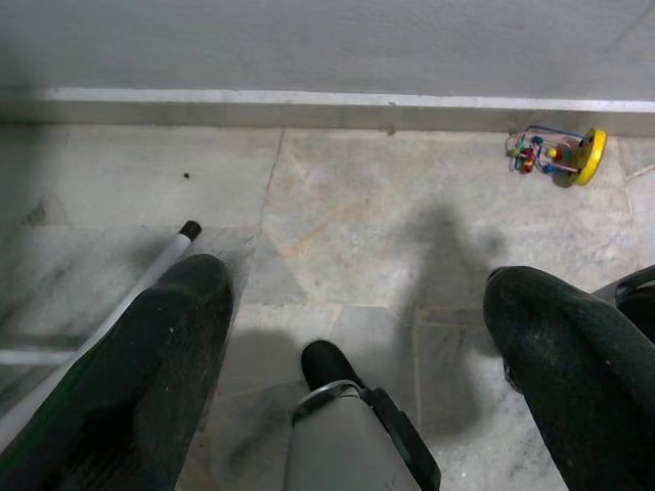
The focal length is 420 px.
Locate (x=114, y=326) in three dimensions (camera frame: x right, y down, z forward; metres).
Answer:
(-0.036, 0.013, 0.067)

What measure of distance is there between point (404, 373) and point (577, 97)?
1.567 feet

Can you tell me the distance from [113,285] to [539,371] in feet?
2.303

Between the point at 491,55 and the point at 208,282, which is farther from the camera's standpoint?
the point at 491,55

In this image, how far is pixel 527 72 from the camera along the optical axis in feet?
1.752

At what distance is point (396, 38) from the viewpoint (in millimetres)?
478

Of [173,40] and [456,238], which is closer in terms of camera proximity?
[173,40]

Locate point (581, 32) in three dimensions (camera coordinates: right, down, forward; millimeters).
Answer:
(275, -236, 459)

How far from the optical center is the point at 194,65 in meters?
0.541

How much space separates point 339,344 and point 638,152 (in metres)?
0.584

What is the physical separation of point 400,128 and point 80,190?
0.541 m

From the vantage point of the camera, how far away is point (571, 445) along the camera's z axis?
7.1 centimetres

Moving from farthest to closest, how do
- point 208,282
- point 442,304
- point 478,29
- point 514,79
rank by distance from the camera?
point 442,304 → point 514,79 → point 478,29 → point 208,282

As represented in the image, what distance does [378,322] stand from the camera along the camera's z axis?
2.120 feet

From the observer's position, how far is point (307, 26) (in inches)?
18.09

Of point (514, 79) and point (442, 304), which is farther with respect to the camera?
point (442, 304)

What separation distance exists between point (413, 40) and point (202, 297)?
1.588ft

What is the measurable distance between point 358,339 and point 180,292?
58.5 cm

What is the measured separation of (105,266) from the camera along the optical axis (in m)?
0.665

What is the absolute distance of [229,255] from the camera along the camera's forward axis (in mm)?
663

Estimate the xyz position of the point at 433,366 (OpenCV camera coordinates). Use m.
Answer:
(0.153, 0.187, 0.636)

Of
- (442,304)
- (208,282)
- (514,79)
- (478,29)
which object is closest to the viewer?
(208,282)

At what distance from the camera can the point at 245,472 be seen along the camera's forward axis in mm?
611
